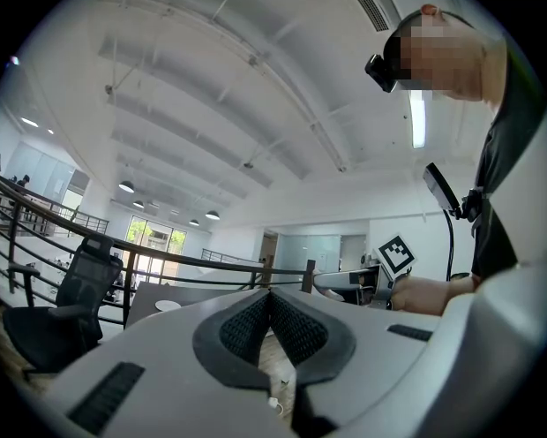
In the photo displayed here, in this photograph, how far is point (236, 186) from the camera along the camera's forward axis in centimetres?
535.1

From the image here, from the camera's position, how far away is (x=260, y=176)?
4.488m

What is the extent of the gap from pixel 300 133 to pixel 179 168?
13.688 feet

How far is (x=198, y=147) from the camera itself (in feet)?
11.122

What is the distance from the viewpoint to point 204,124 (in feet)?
8.750

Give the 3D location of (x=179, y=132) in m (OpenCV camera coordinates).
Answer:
(-2.488, -2.332, 2.750)

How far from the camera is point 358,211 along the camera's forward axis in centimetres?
281.2

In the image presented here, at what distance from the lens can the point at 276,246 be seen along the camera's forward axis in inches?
231.76

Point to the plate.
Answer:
(167, 305)

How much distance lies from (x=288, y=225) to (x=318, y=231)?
1.760m

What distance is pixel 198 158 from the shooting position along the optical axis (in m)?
3.886

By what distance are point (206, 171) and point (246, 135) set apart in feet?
9.022

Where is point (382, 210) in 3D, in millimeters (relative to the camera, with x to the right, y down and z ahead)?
(2401, -193, 2475)

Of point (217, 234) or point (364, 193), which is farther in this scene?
point (217, 234)

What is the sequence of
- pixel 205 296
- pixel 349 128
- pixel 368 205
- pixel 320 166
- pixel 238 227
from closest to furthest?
pixel 205 296 → pixel 349 128 → pixel 368 205 → pixel 320 166 → pixel 238 227

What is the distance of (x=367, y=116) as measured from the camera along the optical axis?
1.782 meters

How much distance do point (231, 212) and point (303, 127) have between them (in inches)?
187.31

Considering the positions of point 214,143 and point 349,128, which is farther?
point 214,143
